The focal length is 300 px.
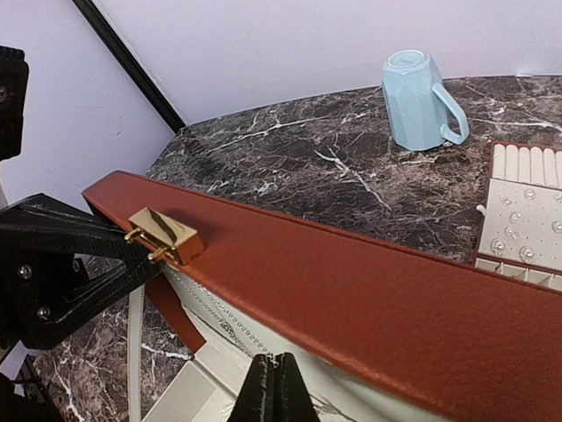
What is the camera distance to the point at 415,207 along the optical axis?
1.021ft

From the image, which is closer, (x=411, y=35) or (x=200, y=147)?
(x=411, y=35)

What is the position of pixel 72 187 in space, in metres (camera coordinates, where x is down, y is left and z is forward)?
(-0.053, 0.476, 0.582)

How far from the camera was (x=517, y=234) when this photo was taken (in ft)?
0.70

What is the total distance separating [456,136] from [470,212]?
0.11m

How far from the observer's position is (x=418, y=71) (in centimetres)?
28.9

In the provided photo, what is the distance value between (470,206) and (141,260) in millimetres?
305

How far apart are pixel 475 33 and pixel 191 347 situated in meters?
0.58

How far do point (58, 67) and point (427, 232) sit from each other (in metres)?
0.79

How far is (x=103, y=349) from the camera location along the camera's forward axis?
0.37 m

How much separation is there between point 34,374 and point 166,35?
788 millimetres

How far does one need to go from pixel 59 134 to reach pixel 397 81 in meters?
0.68

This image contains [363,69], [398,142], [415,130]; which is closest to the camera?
[415,130]

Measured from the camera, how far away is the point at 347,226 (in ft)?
1.11

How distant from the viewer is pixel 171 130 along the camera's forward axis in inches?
32.49

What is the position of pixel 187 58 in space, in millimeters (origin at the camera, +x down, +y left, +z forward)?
(-357, 216, 627)

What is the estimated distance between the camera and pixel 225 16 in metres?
0.51

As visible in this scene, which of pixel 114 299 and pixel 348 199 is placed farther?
pixel 348 199

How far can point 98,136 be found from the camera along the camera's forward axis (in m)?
0.63

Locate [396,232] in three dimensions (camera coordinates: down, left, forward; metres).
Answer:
(0.022, -0.121, 0.303)

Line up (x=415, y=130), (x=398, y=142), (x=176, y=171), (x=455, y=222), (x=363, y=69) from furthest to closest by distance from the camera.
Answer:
1. (x=176, y=171)
2. (x=363, y=69)
3. (x=398, y=142)
4. (x=415, y=130)
5. (x=455, y=222)

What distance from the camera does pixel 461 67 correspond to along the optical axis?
426 millimetres

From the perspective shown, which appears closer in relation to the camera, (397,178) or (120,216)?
(120,216)
